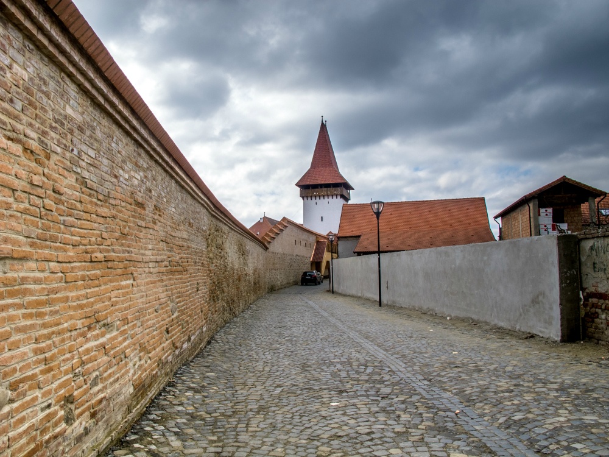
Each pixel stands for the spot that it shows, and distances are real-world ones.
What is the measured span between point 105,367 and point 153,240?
1.99 m

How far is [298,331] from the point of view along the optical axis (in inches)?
402

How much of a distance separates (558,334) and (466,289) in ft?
11.7

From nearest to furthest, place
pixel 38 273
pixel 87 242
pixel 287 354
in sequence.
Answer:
pixel 38 273, pixel 87 242, pixel 287 354

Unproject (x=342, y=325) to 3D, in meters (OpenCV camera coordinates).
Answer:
(0.91, 2.32, 11.07)

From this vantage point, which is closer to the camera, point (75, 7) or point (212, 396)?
point (75, 7)

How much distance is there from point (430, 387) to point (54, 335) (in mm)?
3874

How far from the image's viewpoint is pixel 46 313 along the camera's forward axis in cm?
281

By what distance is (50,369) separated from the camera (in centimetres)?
284

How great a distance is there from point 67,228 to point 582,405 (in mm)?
4498

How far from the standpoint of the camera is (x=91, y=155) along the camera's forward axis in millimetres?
3652

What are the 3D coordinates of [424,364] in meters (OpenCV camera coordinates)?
(1.65, 1.87, 6.40)

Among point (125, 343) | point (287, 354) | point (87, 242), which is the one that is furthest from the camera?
point (287, 354)

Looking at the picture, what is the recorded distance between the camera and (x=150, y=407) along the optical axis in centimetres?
471

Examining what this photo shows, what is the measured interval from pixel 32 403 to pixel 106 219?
5.66ft

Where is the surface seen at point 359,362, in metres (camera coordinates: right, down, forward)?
(0.79, 1.93, 6.68)

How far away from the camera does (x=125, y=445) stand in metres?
3.70

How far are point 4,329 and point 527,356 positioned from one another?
6.26m

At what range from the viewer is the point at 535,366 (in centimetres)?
574

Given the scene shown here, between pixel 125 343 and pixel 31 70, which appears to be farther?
pixel 125 343

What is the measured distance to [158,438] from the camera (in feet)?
12.7

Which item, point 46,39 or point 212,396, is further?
point 212,396

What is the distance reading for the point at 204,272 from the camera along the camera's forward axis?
925cm
